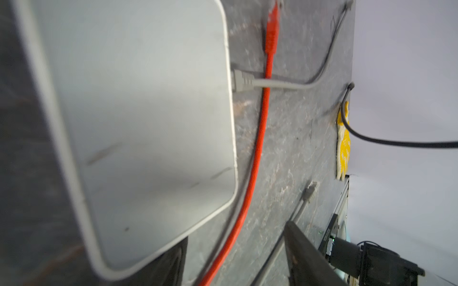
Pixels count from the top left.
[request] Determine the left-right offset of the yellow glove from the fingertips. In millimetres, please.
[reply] 302 mm right.
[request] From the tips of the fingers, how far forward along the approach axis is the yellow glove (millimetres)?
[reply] Estimated 315 mm.
